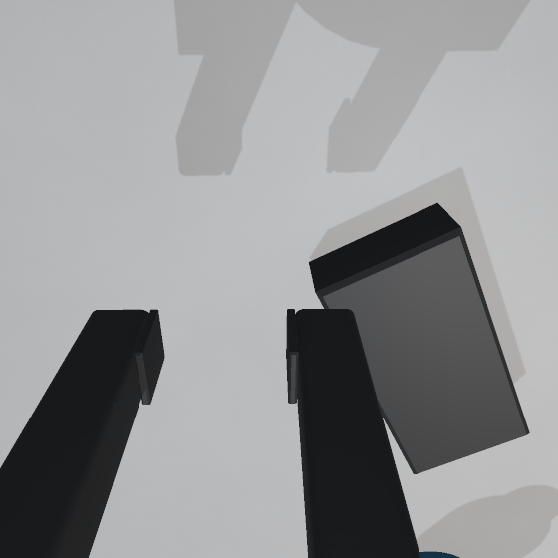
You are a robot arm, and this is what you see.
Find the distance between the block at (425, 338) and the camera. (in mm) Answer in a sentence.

From the lens, the block at (425, 338) is about 138 millimetres away.

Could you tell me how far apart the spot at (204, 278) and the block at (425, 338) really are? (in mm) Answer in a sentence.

A straight line from the spot at (204, 278) to the block at (425, 338) would be 69 millimetres long.

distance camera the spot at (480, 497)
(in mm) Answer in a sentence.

The range from the camera to the spot at (480, 497) is 208 millimetres.

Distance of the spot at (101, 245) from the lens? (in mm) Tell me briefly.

The spot at (101, 245) is at a depth of 143 millimetres.

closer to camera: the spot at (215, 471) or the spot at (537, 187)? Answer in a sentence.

Weighing the spot at (215, 471) against the spot at (537, 187) for camera distance, the nearer is the spot at (537, 187).

